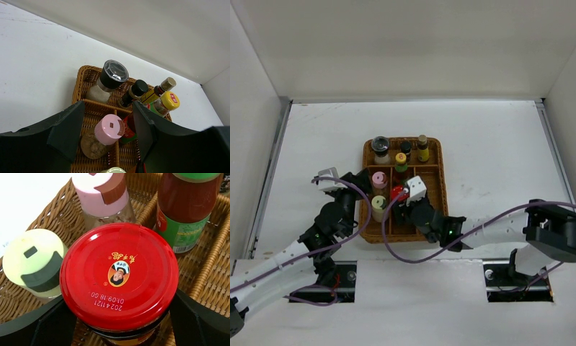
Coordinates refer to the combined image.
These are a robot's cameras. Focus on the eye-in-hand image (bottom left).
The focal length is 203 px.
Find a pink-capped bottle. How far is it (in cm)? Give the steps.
Pixel: (99, 178)
Endpoints: (78, 197), (125, 186)
Apparent size = √((125 − 78)² + (197 − 186)²) = 48 px
True size ≈ 4.3 cm
Distance from the camera = focal length × true size / apparent size = 203 × 4.3 / 48 = 18.2 cm
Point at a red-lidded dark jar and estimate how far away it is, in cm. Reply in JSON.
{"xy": [119, 275], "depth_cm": 10.5}
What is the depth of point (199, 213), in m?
0.17
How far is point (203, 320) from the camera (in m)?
0.09
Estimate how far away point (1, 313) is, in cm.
22.0
